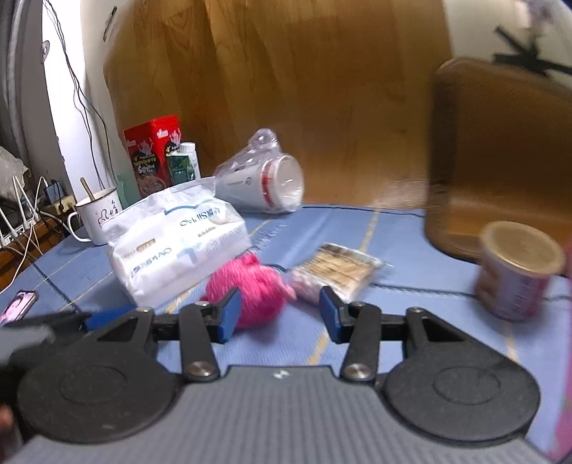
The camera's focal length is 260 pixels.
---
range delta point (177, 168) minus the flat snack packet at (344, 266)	7.9 in.
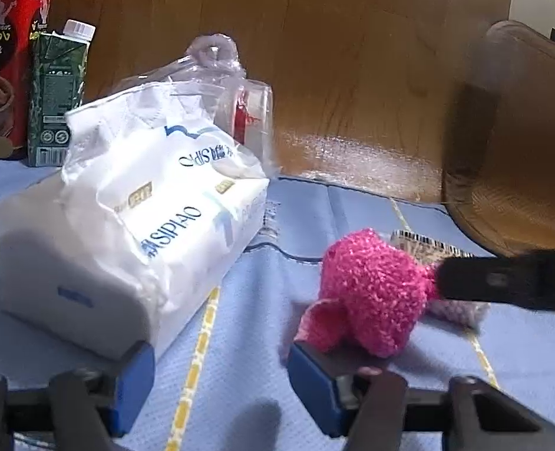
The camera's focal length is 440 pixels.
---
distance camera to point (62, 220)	5.7 in.
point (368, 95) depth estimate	18.4 in.
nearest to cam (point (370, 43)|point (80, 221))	Point (80, 221).
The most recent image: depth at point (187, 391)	6.2 in.
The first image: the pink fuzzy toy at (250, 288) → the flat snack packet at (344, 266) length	3.4 in.
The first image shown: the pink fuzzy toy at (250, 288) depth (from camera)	7.7 in.
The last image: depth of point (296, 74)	17.8 in.
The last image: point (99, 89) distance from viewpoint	17.2 in.
